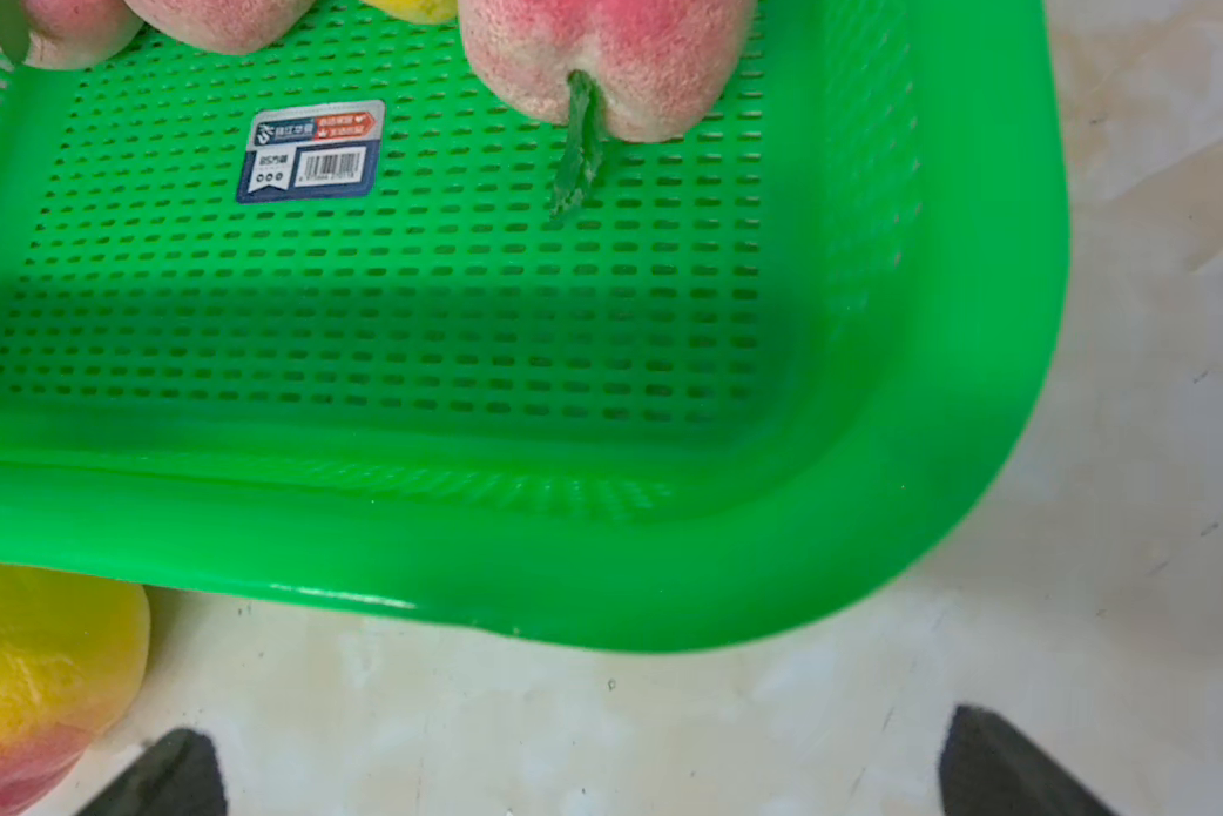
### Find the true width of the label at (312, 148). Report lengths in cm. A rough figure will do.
3 cm

